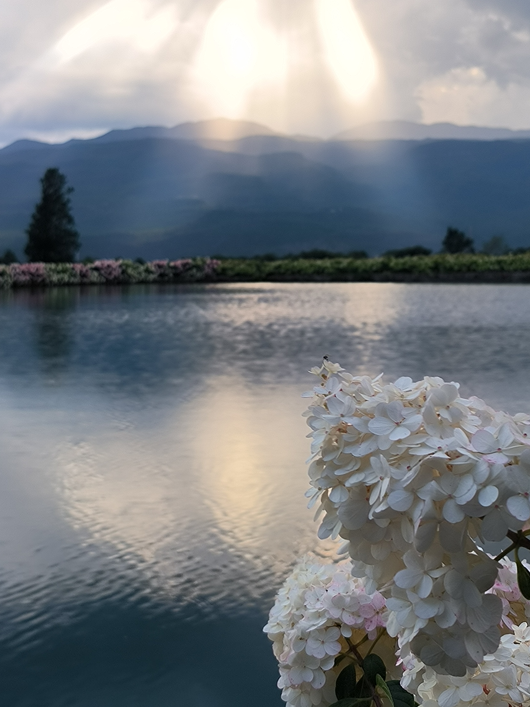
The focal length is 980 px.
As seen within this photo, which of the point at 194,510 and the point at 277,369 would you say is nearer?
the point at 194,510

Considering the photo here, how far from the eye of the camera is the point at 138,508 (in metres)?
3.98

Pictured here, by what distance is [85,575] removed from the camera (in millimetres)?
3264

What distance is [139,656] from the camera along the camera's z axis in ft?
8.71

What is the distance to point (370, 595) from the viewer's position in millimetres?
1192

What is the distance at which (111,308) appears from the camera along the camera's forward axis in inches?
583

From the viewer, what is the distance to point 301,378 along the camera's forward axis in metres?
7.48

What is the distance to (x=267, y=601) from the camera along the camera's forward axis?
3016 millimetres

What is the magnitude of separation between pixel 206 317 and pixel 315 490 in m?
12.3

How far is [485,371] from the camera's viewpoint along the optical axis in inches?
297

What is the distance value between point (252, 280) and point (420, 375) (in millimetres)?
16846

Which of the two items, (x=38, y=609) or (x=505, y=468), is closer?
(x=505, y=468)

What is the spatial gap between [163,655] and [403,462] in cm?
200

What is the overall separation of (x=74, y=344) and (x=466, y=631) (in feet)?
30.7

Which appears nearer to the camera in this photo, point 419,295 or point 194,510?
point 194,510

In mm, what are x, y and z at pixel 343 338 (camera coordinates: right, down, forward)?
(801, -154, 10016)

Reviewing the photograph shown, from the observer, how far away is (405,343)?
371 inches

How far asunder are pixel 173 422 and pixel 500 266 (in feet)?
55.5

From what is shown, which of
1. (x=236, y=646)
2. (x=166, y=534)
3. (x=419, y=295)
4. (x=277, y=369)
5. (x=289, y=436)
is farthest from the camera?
(x=419, y=295)

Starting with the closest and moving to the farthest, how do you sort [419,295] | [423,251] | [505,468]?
[505,468], [419,295], [423,251]

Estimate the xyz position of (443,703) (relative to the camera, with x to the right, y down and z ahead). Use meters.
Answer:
(0.18, 0.34, 1.00)

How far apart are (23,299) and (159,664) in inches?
612

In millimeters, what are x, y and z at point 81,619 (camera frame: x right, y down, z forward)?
(-527, 761, 2893)
